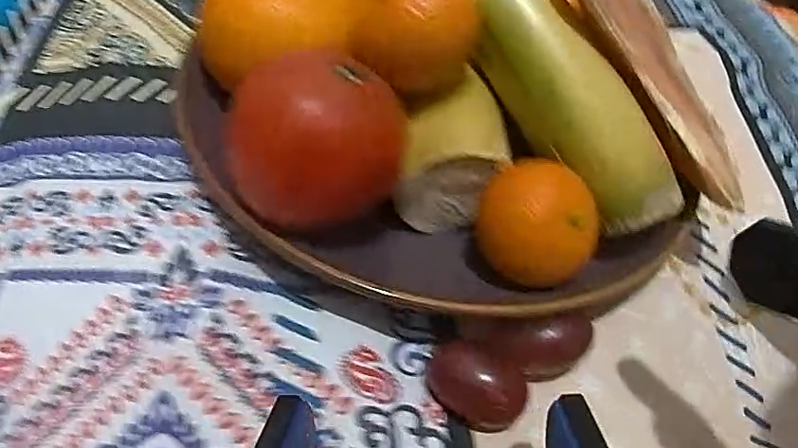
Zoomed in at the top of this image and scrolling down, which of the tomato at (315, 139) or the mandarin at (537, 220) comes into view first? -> the tomato
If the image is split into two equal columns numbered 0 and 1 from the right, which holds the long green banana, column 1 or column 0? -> column 0
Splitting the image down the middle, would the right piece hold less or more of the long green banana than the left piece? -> more
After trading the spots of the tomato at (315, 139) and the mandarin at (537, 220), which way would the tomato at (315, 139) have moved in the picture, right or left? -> right
